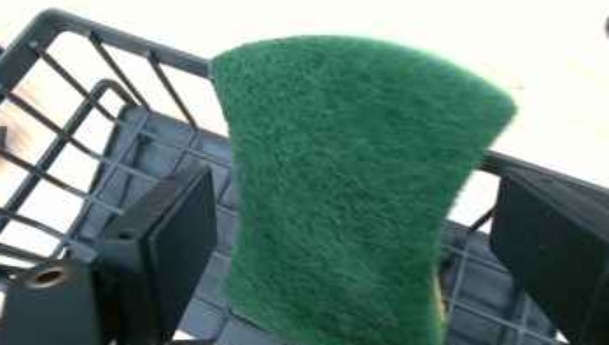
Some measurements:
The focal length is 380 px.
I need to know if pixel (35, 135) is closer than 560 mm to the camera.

yes

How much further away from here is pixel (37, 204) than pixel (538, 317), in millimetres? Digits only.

77

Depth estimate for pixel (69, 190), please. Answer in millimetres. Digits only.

178

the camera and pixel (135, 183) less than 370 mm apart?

yes

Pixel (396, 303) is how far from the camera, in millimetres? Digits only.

107

